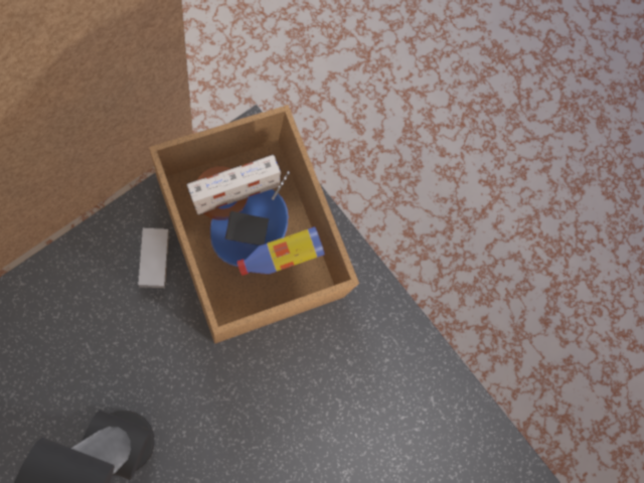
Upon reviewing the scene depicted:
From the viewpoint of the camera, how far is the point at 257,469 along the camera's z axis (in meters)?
1.446

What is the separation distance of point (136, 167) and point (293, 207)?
956 millimetres

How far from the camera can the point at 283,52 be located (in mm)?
2622

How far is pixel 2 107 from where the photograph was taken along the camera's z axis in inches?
59.59

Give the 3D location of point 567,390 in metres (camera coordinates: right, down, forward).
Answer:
(0.838, 0.512, 2.469)

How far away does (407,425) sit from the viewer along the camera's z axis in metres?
1.512

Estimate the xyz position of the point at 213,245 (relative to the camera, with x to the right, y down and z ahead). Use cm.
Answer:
(-23.1, 0.7, 149.4)

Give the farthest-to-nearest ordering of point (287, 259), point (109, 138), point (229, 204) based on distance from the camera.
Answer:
point (109, 138) → point (229, 204) → point (287, 259)

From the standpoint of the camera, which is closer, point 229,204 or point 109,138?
point 229,204

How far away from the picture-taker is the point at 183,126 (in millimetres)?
2321

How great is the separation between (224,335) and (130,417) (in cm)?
25.1

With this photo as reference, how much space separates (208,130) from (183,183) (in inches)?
7.33

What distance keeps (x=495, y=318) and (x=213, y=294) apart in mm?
1297

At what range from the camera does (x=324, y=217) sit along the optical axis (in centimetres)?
143.9

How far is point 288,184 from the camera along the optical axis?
5.248ft

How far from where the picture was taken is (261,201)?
1519 millimetres

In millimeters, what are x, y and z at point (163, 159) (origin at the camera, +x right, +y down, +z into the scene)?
(-331, -172, 1460)

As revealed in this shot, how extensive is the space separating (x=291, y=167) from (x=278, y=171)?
196 mm

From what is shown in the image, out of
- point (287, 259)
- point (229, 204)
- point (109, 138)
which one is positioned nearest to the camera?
point (287, 259)

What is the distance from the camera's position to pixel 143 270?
148.0 cm

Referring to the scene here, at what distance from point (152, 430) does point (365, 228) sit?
1267 millimetres
